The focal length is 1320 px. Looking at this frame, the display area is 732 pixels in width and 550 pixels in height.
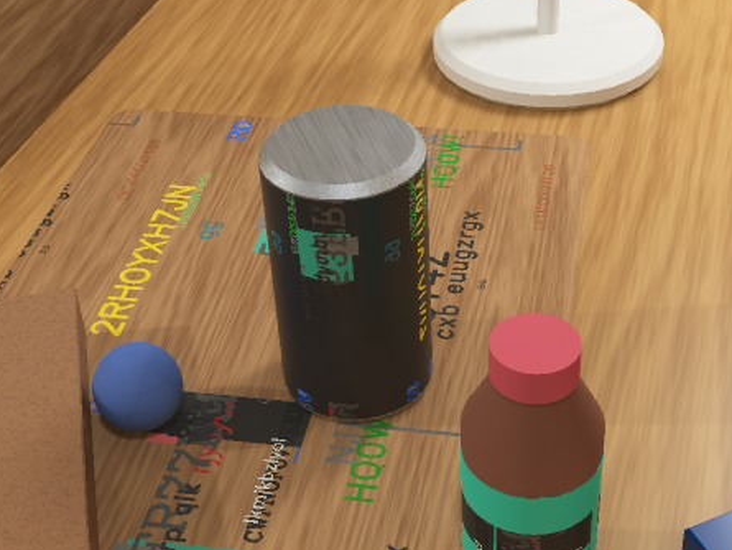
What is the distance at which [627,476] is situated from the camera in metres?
0.534

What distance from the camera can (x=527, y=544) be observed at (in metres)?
0.450

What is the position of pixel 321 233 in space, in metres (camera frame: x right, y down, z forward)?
(-0.017, -0.016, 0.502)

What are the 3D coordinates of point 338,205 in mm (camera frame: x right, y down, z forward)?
(-10, -26, 493)

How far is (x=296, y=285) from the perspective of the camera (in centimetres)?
52.5

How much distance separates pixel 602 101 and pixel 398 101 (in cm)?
11.9

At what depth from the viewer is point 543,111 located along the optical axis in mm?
761

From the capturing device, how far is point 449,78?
78.5cm

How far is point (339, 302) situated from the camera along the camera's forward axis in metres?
0.522

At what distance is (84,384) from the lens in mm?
572

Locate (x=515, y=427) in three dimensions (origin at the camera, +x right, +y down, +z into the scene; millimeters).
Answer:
(49, 49, 427)

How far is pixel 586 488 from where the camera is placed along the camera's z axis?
44.2 cm

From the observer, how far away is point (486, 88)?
762 millimetres
